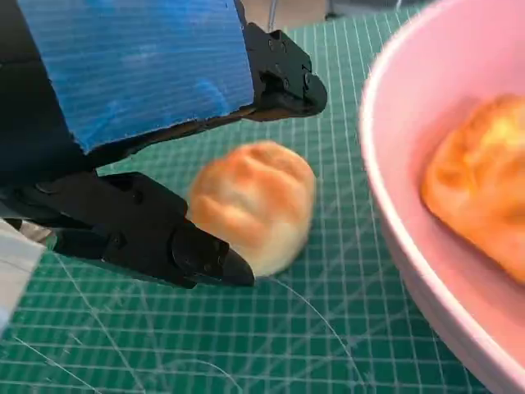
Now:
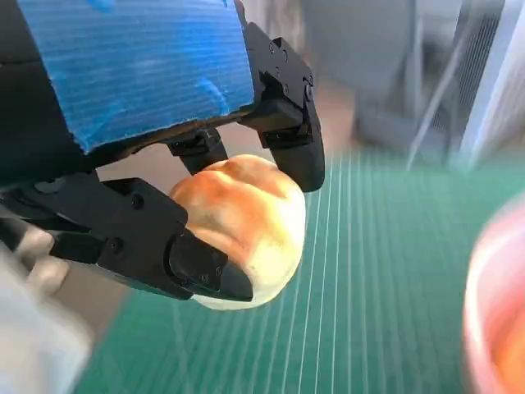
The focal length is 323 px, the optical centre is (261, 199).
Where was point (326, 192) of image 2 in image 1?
hidden
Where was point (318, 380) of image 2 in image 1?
hidden
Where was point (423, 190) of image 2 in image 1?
[385, 36]
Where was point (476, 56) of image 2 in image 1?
out of view
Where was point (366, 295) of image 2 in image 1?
[319, 149]
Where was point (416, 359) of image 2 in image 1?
[368, 198]
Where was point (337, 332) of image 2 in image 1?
hidden
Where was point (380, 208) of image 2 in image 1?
[337, 63]
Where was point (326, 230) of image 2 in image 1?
hidden
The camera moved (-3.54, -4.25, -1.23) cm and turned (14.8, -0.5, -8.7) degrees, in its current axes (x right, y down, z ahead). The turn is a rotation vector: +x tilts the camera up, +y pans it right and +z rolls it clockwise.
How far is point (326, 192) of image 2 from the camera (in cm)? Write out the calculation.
In image 1: hidden, so can't triangulate
Depth ≈ 34.9 cm
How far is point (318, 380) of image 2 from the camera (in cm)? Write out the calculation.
In image 1: hidden, so can't triangulate
Depth ≈ 19.9 cm
